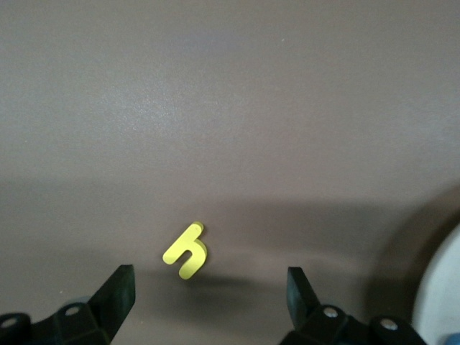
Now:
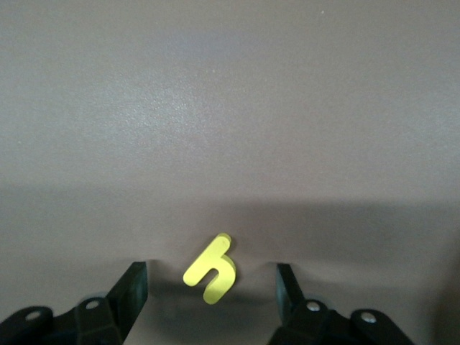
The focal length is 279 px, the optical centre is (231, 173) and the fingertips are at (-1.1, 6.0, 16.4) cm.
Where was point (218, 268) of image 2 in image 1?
[192, 250]
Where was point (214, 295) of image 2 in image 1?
[188, 272]
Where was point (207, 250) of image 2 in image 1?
[183, 235]
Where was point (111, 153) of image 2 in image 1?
[104, 152]
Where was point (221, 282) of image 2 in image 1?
[193, 261]
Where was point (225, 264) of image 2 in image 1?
[197, 247]
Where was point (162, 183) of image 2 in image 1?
[147, 179]
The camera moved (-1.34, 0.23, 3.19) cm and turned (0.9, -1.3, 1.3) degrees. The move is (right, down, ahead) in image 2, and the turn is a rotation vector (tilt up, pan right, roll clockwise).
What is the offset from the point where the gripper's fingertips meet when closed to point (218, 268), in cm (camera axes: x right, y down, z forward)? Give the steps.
In image 1: (192, 250)
Lens distortion: small
Corrected for the turn = (192, 250) rotated by (-0.9, 1.3, -1.3) degrees = (200, 255)
Parallax in x = 200 - 218 = -18 px
Pixels from centre = 200 - 231 = -31 px
Depth = (focal length * move right - pixels from centre * move ahead) / parallax = (279 * (-1.34) - (-31) * 3.19) / (-18) = (-373.86 - (-98.89)) / (-18) = -274.97 / (-18) = 15.3 cm
Right of the camera = (x - centre x) * depth / focal length = (218 - 231) * 15.3 / 279 = -0.7 cm
Down from the camera = (y - centre y) * depth / focal length = (268 - 173) * 15.3 / 279 = 5.2 cm
Offset = (right, down, depth) - fingertips = (-0.7, 5.2, 15.3) - (-1.1, 6.0, 16.4) = (0.4, -0.8, -1.1) cm
If I closed now, would that point be between the fingertips? yes
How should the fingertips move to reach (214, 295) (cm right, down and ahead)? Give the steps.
In image 1: (188, 272)
Lens distortion: small
Corrected for the turn = (188, 272) rotated by (-0.9, 1.3, -1.3) degrees = (197, 278)
Parallax in x = 197 - 214 = -17 px
Pixels from centre = 197 - 231 = -34 px
Depth = (focal length * move right - pixels from centre * move ahead) / parallax = (279 * (-1.34) - (-34) * 3.19) / (-17) = (-373.86 - (-108.46)) / (-17) = -265.4 / (-17) = 15.6 cm
Right of the camera = (x - centre x) * depth / focal length = (214 - 231) * 15.6 / 279 = -1.0 cm
Down from the camera = (y - centre y) * depth / focal length = (295 - 173) * 15.6 / 279 = 6.8 cm
Offset = (right, down, depth) - fingertips = (-1.0, 6.8, 15.6) - (-1.1, 6.0, 16.4) = (0.1, 0.8, -0.8) cm
If I closed now, would that point be between the fingertips? yes
